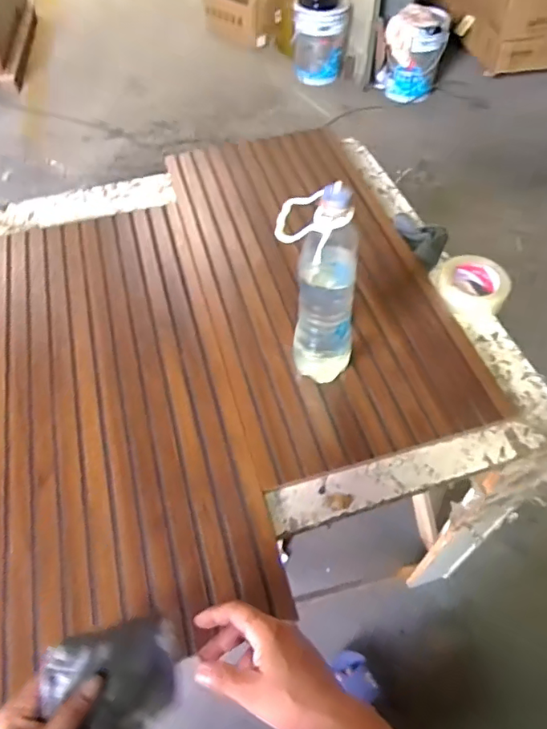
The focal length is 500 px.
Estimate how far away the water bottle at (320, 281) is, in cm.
63.1
